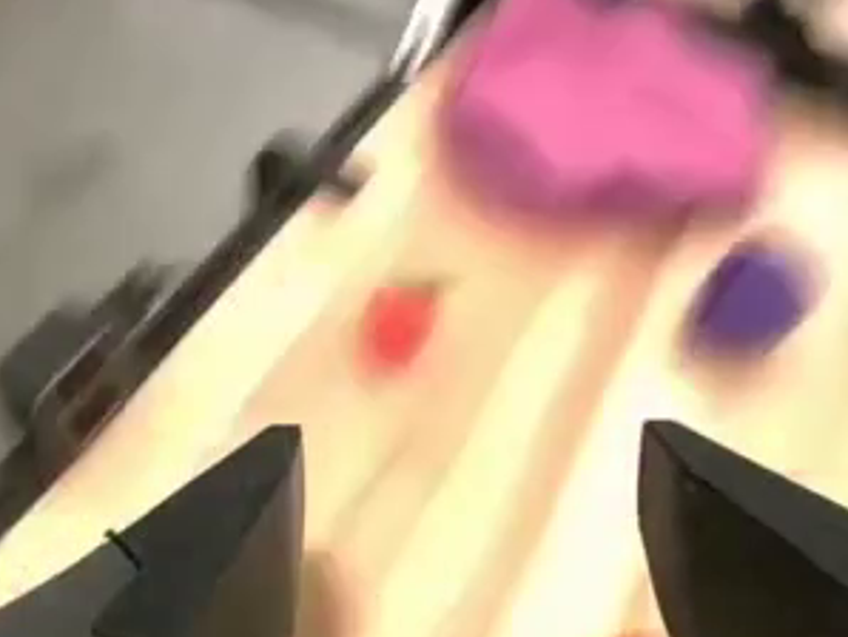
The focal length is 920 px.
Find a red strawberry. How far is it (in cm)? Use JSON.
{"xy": [405, 302], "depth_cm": 43.2}
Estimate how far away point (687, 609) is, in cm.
9.1
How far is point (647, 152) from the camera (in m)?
0.49
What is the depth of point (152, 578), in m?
0.07
